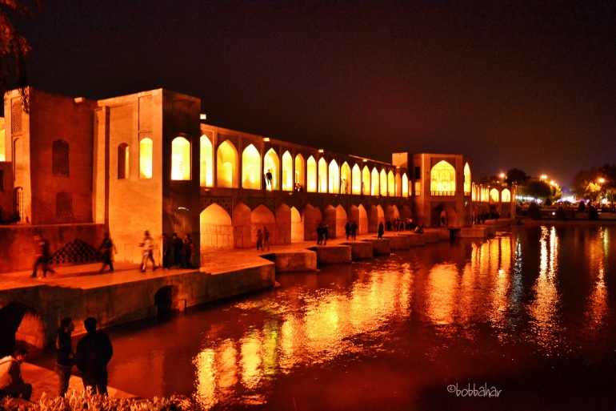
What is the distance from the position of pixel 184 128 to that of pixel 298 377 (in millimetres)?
7449

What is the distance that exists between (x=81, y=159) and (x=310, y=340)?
322 inches

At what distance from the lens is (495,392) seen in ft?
19.8

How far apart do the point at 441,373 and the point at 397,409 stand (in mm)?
1463

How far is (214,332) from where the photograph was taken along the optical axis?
866cm

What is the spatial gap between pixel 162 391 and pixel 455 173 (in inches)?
1257

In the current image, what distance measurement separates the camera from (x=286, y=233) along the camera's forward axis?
63.4ft

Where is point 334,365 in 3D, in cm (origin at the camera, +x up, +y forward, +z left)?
(-248, 693, -40)

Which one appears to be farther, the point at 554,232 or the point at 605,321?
the point at 554,232

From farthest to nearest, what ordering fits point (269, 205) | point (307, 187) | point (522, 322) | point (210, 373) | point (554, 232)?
1. point (554, 232)
2. point (307, 187)
3. point (269, 205)
4. point (522, 322)
5. point (210, 373)

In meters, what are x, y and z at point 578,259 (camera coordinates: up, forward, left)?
(-2.40, 20.08, -12.09)

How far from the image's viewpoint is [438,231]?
2923 cm

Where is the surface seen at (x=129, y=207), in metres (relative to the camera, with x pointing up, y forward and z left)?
(-0.06, 11.59, 4.62)

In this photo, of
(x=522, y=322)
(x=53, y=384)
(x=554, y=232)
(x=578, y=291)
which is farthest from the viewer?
(x=554, y=232)

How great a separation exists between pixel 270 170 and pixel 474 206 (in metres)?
31.7

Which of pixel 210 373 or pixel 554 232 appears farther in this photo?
pixel 554 232

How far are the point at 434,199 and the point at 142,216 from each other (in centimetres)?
2676

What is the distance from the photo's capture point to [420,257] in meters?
20.3

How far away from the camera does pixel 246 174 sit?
19.4 meters

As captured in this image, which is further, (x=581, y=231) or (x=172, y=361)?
(x=581, y=231)

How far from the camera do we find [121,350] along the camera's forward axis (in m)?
7.61

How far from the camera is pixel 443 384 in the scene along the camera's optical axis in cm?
625

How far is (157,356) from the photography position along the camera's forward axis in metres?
7.36
